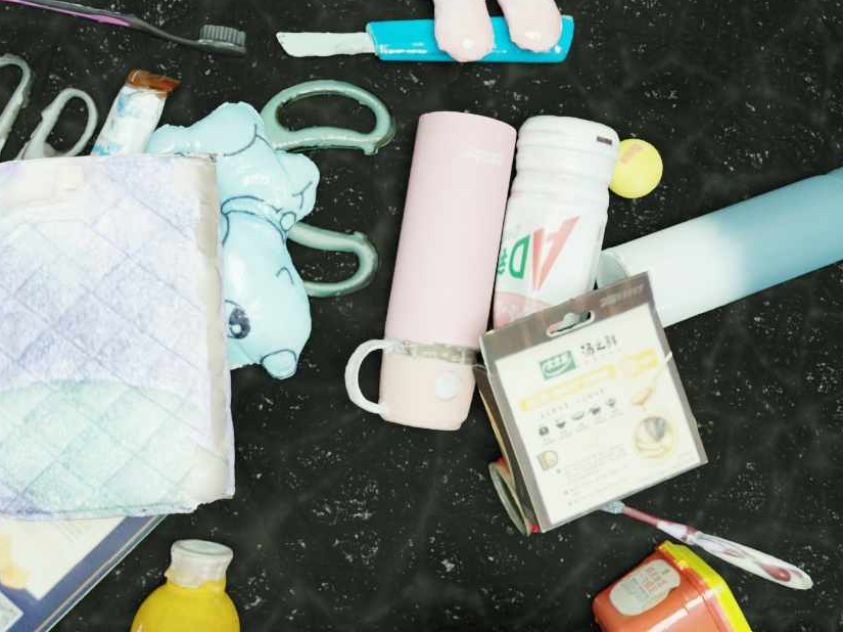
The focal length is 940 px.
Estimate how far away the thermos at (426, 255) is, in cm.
60.2
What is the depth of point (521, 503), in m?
0.60
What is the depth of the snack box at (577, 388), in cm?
57.0
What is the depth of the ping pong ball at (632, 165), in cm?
64.7
